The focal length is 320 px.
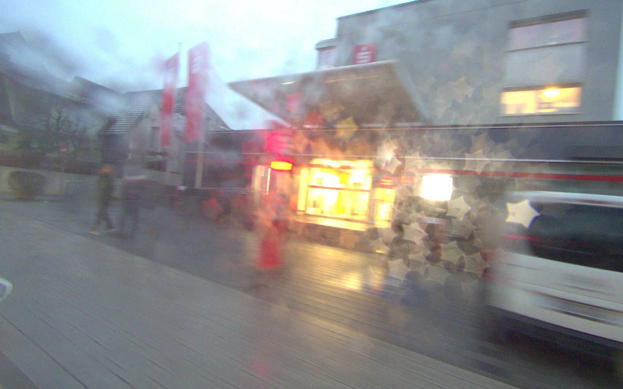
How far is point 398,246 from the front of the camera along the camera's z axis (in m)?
9.84

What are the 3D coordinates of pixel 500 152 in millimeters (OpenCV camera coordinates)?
(5920, -1542, 10089)

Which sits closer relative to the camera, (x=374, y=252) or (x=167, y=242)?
(x=167, y=242)

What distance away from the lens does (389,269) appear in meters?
7.04

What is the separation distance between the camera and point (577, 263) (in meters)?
3.12

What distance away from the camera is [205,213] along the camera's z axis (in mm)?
13069

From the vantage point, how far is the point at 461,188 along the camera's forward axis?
1085 centimetres

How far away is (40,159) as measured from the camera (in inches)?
624

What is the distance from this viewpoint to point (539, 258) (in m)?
3.32

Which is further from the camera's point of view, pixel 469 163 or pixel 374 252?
pixel 469 163

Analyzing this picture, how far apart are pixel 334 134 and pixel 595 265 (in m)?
10.7

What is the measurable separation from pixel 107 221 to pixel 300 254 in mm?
4641

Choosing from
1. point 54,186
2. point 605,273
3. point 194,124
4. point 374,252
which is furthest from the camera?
point 54,186

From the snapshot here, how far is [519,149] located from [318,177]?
710 centimetres

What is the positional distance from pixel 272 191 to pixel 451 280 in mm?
4030

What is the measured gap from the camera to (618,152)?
28.0 feet

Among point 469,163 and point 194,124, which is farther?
point 194,124

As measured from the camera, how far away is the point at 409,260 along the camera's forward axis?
8.19 meters

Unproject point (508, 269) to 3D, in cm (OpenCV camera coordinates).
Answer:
(216, 71, 354)

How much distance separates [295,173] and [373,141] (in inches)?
137

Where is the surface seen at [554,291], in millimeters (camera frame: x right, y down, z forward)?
(2428, 859, 3226)

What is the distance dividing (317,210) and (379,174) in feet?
16.3

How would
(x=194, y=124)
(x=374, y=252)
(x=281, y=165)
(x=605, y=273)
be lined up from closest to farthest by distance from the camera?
1. (x=605, y=273)
2. (x=281, y=165)
3. (x=374, y=252)
4. (x=194, y=124)
